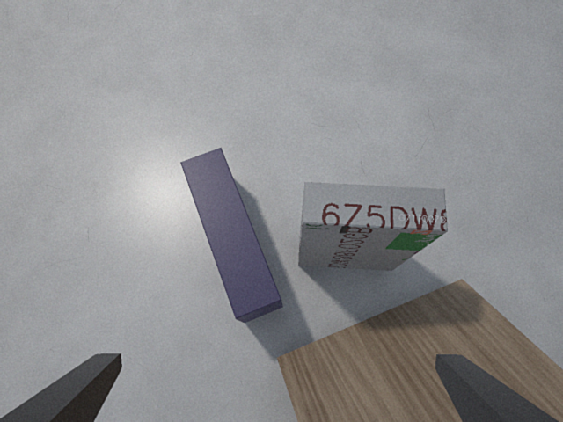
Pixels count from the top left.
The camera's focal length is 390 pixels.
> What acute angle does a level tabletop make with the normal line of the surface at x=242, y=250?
90°
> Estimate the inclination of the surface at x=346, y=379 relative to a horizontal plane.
41°
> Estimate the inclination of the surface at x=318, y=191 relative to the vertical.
90°
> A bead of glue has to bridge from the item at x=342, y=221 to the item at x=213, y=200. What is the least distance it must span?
25 millimetres
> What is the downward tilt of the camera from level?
71°
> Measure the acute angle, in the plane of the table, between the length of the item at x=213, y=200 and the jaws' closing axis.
68°
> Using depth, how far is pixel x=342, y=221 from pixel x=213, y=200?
115 millimetres
